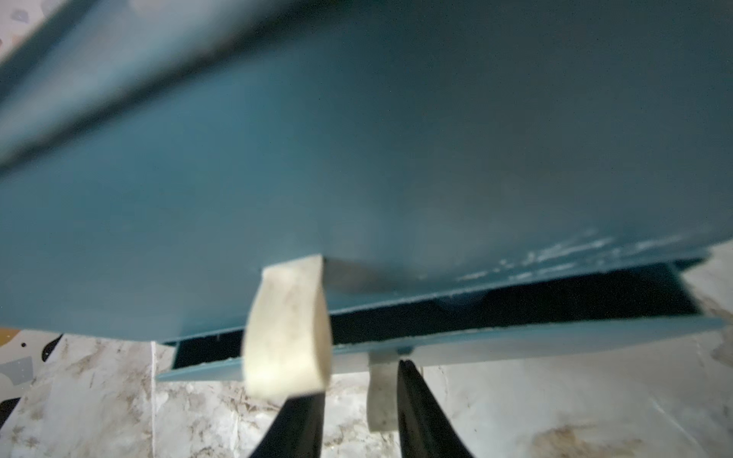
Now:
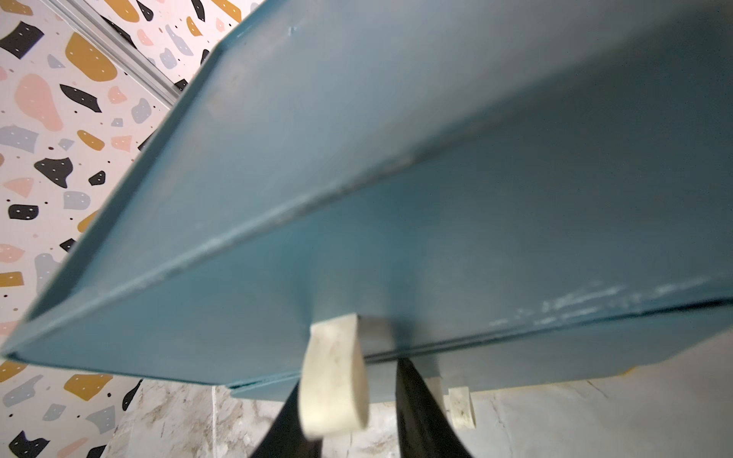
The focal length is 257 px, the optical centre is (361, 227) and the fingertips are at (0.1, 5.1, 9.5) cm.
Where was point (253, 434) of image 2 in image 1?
[197, 383]
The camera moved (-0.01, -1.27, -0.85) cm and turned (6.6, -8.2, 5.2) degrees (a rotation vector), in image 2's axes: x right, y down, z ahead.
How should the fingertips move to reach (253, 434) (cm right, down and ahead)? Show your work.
In image 1: (197, 383)
Lens distortion: small
With the camera's turn undone = (197, 383) rotated by (-6.6, 8.2, -5.2) degrees = (250, 426)
Parallax in y = 426 - 434 = -8 px, too small to triangulate
Depth ≈ 27.4 cm
Right of the camera ≈ -11.5 cm
Down from the camera ≈ 20.6 cm
Offset = (right, down, depth) - fingertips = (-11.5, 20.6, 27.4) - (0.1, 5.1, 9.5) = (-11.6, 15.5, 17.9) cm
Between the fingers? no
